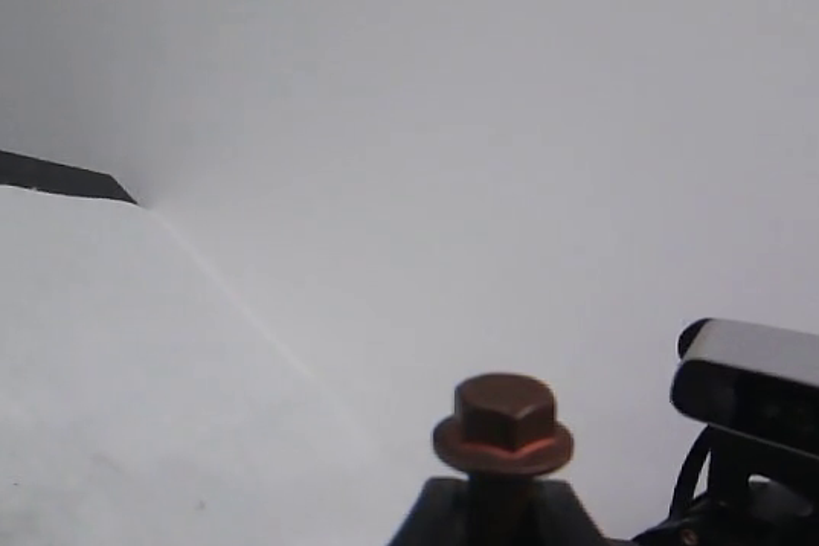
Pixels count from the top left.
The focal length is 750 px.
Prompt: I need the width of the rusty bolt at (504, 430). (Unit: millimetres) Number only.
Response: 17

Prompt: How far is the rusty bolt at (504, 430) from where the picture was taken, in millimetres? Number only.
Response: 103

